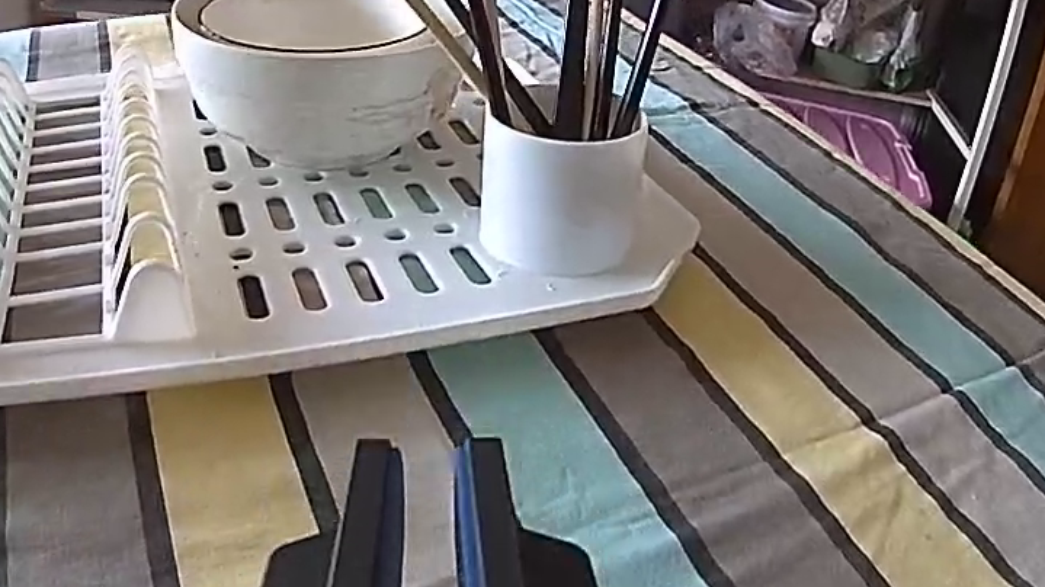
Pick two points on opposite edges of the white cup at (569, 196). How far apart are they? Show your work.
Physical size ≈ 6.7 cm
Opposite edges: (481, 196), (641, 197)
Apparent size = sqrt((641 - 481)^2 + (197 - 196)^2) = 160 px
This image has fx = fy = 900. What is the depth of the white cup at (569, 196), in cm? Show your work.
Depth = focal length * physical size / apparent size = 900 * 6.7 / 160 = 37.7 cm
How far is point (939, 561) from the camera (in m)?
0.255
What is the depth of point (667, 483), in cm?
28.7
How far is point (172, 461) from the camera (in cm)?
27.9
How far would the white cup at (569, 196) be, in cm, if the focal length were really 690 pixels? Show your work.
Depth = focal length * physical size / apparent size = 690 * 6.7 / 160 = 28.9 cm
